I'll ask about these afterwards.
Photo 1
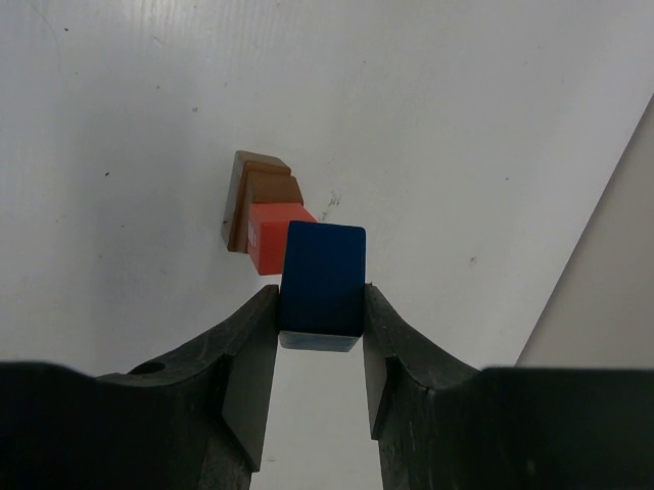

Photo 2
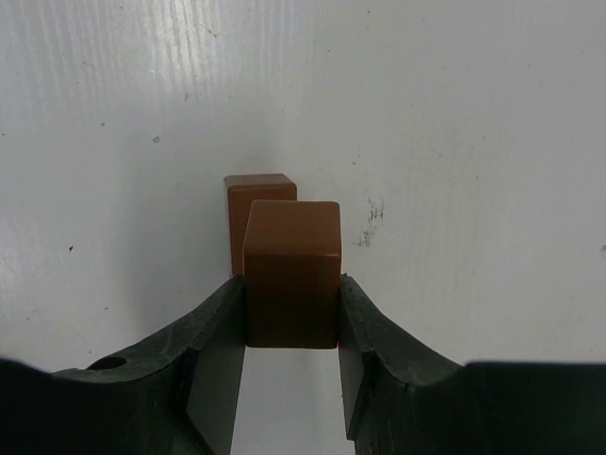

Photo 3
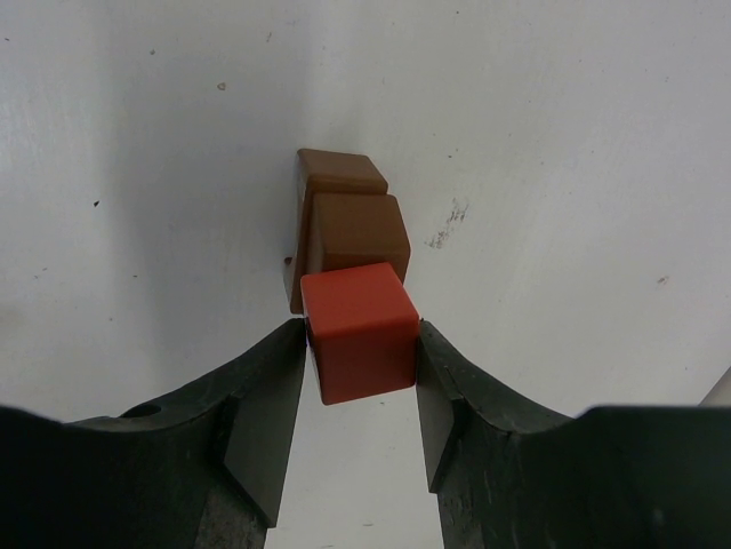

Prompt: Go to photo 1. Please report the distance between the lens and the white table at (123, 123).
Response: 22.6 centimeters

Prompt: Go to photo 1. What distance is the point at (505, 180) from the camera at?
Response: 36.1 centimeters

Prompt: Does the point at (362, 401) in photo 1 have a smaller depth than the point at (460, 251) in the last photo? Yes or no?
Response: No

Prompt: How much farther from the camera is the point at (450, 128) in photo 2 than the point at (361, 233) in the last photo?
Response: 7.8 centimeters

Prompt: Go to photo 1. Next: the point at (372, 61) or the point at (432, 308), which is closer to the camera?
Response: The point at (372, 61)

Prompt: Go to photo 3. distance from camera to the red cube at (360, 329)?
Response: 12.0 centimeters

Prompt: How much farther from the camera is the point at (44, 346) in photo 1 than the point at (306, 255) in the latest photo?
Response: 9.6 centimeters

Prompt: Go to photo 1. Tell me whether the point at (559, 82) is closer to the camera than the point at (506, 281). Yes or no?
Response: Yes

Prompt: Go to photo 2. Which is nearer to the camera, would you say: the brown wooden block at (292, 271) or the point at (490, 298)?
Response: The brown wooden block at (292, 271)

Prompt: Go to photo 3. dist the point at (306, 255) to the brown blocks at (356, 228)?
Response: 2.7 centimeters

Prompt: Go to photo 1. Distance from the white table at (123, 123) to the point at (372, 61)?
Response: 16.0 centimeters

